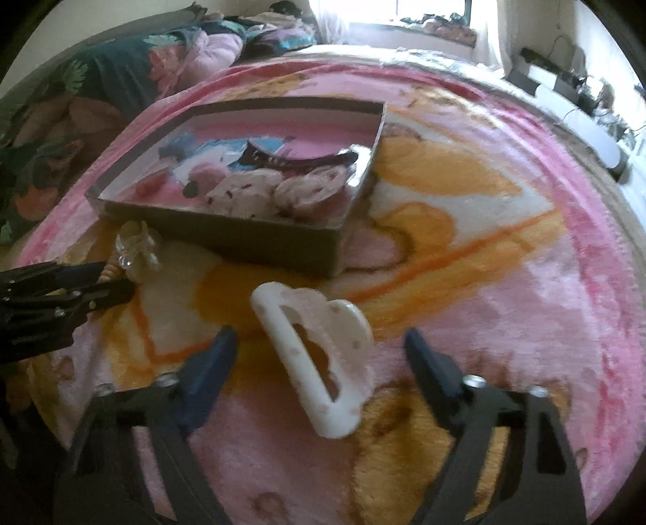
Could you estimate how far the box seen at (250, 238) is from the camera, in centimetres? 13.6 centimetres.
checking depth order, pixel (474, 239) or pixel (406, 307) nearer the camera? Pixel (406, 307).
Which is closer to where the photo was taken from, pixel (303, 196) or pixel (269, 60)? Pixel (303, 196).
Pixel (214, 184) or pixel (173, 294), which one's closer? Pixel (173, 294).
How far would I have to move to get from pixel (406, 307) to the box seen at (250, 238) in a straight line, in centimetres? 9.7 centimetres.
